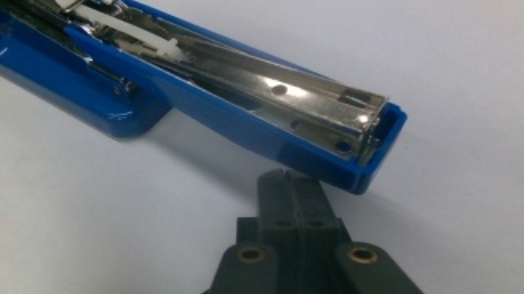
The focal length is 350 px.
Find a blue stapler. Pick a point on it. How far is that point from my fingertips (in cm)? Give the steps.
Where the fingertips would meet: pixel (280, 197), depth: about 11.2 cm
Blue stapler: pixel (111, 58), depth: about 11.6 cm
Ahead = object depth - fingertip depth = 11.6 - 11.2 = 0.4 cm
Right of the fingertips: about -5.7 cm
Down from the fingertips: about -4.6 cm
Straight-line distance = sqrt(ahead^2 + right^2 + down^2) = sqrt(0.4^2 + (-5.7)^2 + (-4.6)^2) = 7.3 cm
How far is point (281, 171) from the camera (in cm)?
11.1
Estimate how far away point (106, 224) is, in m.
0.115
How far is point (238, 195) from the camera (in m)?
0.119
